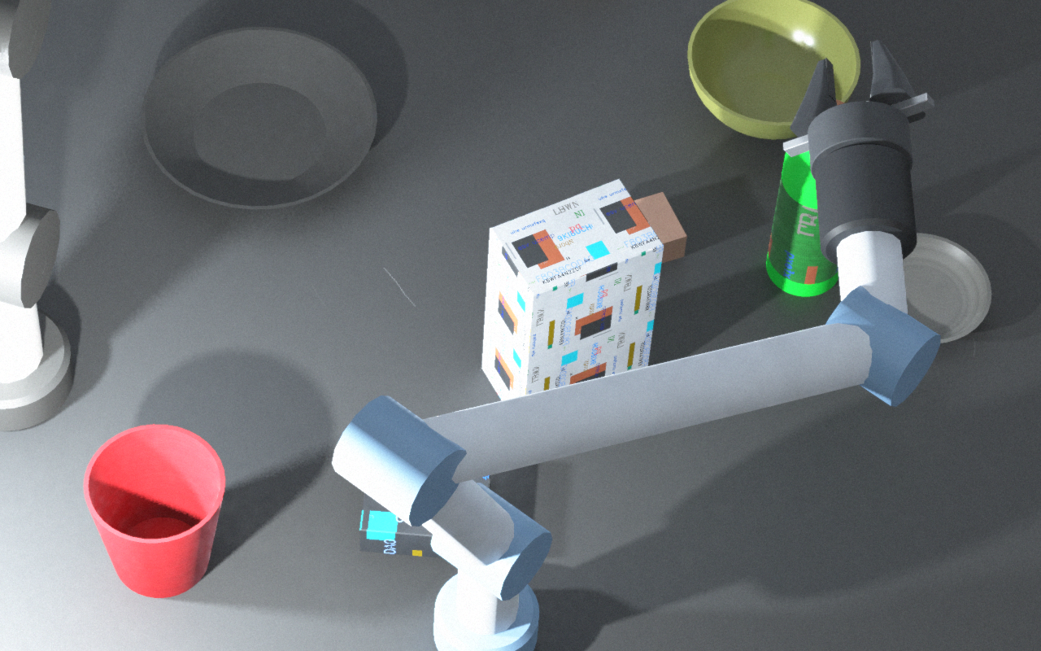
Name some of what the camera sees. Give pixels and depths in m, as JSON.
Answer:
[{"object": "box", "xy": [570, 293], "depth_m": 2.062}, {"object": "bowl", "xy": [767, 61], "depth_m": 2.374}]

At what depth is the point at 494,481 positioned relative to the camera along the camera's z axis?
7.060 feet

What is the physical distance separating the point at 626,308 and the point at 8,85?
44.6 cm

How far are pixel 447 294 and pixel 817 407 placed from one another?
27.5 centimetres

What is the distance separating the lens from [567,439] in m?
1.80

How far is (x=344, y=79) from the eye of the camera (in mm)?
2329

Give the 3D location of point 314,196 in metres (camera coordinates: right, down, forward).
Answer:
(-0.148, -0.092, 2.257)

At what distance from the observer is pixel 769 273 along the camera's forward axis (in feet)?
7.42

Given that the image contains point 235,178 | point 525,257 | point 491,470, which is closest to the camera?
point 491,470

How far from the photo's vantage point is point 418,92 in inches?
92.48

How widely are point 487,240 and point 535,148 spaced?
93 mm

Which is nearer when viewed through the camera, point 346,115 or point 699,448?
point 699,448

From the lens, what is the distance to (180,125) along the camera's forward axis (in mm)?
2310

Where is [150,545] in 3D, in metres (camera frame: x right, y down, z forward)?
(-0.236, 0.140, 2.009)

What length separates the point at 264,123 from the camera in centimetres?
232.0

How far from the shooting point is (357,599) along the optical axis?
6.867 ft

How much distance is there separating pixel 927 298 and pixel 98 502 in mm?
615

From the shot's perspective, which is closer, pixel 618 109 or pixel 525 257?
pixel 525 257
